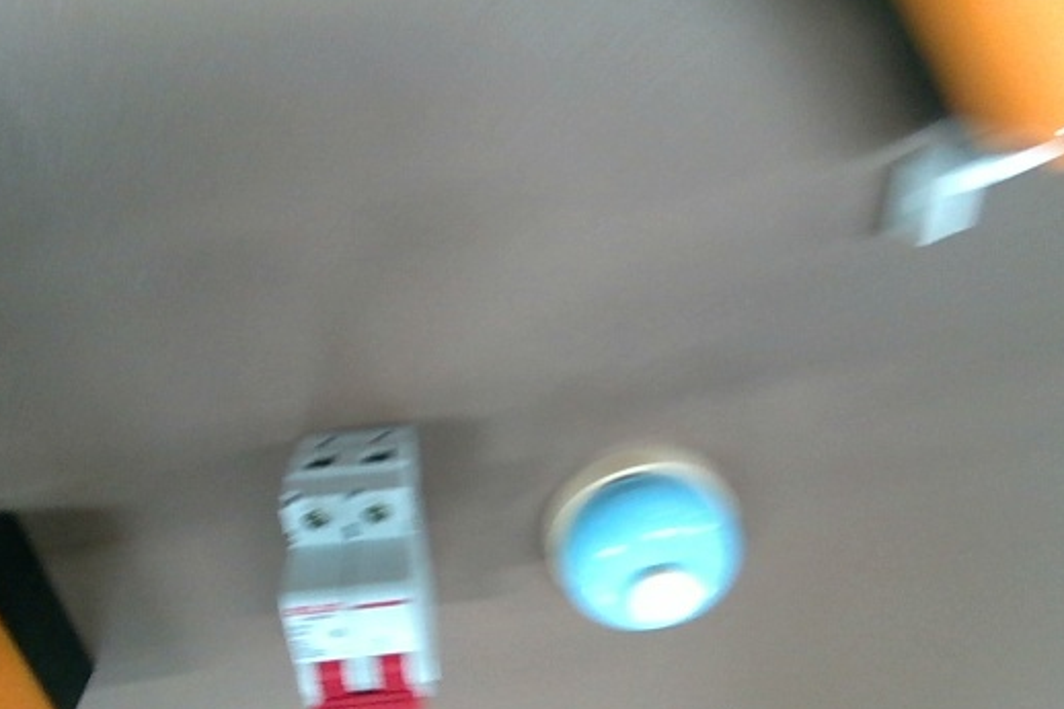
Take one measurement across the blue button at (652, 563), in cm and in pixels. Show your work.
Real size ~ 6.1 cm
Endpoints: (616, 453), (673, 625)
Size in the image = sqrt((673 - 616)**2 + (625 - 453)**2) = 181 px
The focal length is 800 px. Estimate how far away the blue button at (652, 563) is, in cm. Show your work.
Distance from the camera = focal length * real size / size in the image = 800 * 6.1 / 181 = 27.0 cm
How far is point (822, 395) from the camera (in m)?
0.27
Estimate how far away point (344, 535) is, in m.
0.23
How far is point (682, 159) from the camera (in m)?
0.23
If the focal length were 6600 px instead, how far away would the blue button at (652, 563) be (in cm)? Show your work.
Distance from the camera = focal length * real size / size in the image = 6600 * 6.1 / 181 = 222.4 cm
